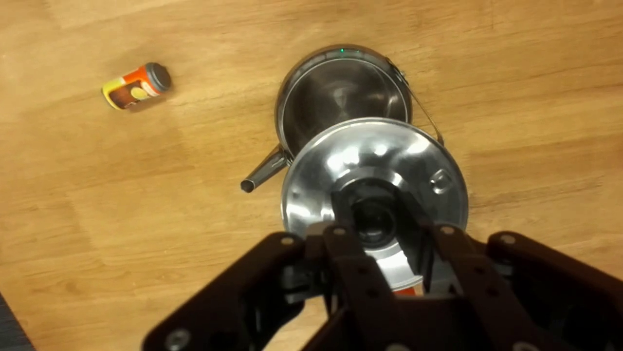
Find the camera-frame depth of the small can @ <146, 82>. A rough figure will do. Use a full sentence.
Measured from the camera, the small can @ <146, 82> is 0.32 meters away.
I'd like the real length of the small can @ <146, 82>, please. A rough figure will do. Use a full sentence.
Along its longest axis, the small can @ <146, 82> measures 0.06 meters.
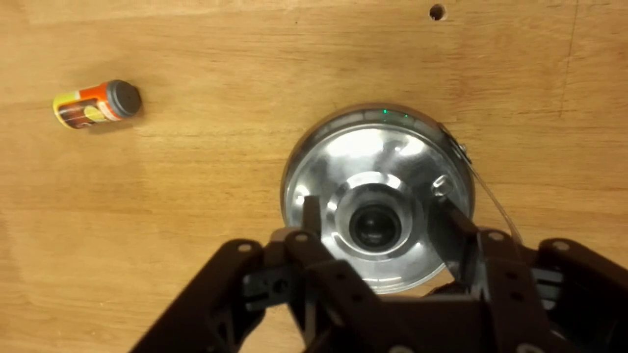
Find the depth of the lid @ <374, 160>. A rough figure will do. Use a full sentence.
Measured from the camera, the lid @ <374, 160> is 0.17 meters away.
